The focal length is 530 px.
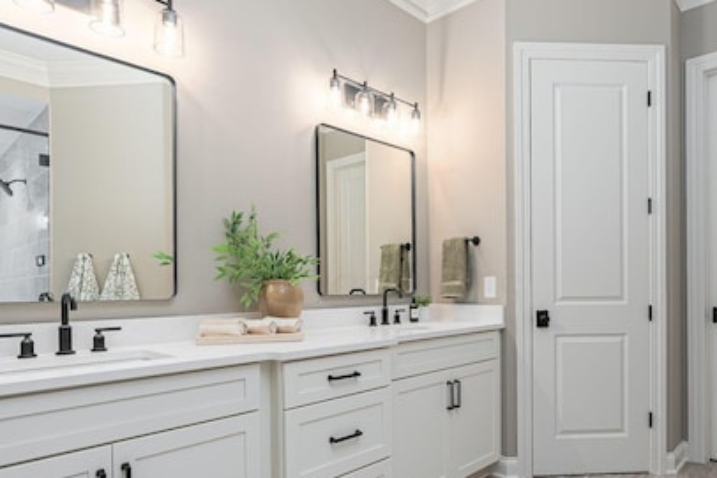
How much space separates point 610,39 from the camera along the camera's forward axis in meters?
2.91

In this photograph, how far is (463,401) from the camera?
2543 mm

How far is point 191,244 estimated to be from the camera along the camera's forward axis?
222cm

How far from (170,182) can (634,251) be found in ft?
7.64

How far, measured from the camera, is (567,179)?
2.85 metres

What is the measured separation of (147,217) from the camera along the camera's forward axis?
2104 mm

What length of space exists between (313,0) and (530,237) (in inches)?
64.9

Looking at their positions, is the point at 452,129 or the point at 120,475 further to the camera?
the point at 452,129

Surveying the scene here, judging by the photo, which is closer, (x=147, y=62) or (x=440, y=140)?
(x=147, y=62)

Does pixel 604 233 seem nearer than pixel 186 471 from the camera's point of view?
No

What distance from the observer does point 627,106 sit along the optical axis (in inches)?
112

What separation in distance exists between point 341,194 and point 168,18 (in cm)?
108

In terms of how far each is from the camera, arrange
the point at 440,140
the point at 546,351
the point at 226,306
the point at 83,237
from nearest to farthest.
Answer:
the point at 83,237, the point at 226,306, the point at 546,351, the point at 440,140

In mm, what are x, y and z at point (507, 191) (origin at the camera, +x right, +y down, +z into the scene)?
(830, -258, 2881)

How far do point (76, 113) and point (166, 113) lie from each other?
12.4 inches

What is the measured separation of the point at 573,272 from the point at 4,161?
253 centimetres

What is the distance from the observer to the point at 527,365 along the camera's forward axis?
2.78 m

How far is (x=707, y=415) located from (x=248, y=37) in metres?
3.19

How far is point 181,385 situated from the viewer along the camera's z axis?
5.09ft

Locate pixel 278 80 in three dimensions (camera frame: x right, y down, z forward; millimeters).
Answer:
(-362, -731, 2595)

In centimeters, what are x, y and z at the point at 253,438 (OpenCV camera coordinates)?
(-34, 65, 170)

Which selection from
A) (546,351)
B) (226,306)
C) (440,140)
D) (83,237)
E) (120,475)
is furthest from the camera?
(440,140)

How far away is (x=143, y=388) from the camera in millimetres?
1482
